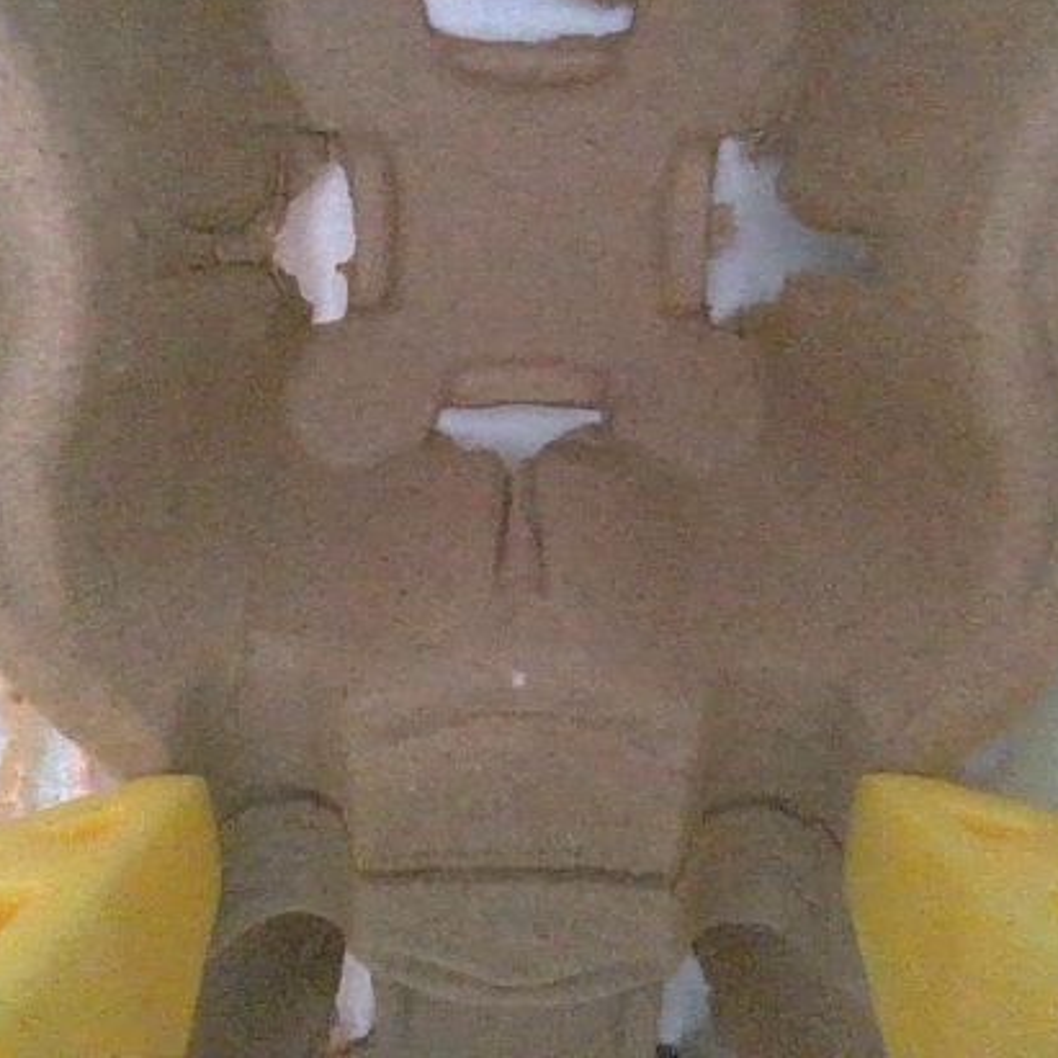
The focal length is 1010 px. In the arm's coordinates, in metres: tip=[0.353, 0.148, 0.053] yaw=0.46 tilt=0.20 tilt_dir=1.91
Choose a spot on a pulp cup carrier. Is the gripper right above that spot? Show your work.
Pulp cup carrier: pixel (513, 338)
Where the gripper would land: (531, 824)
Offset right in the picture ~ -0.001 m
Offset up in the picture ~ 0.039 m
Picture right, in the arm's axes = (cos(yaw), sin(yaw)) = (cos(0.46), sin(0.46)) = (0.896, 0.444)
Picture up, in the arm's axes = (-sin(yaw), cos(yaw)) = (-0.444, 0.896)
Move = offset right * picture right + offset up * picture up = -0.001 * (0.896, 0.444) + 0.039 * (-0.444, 0.896) = (-0.018, 0.035) m
New position = tip + move = (0.353, 0.148) + (-0.018, 0.035) = (0.335, 0.183) m
Distance to move = sqrt((-0.018)**2 + 0.035**2) = 0.039 m
Lined up (within 0.02 m)? 0.039 >= 0.02, so no
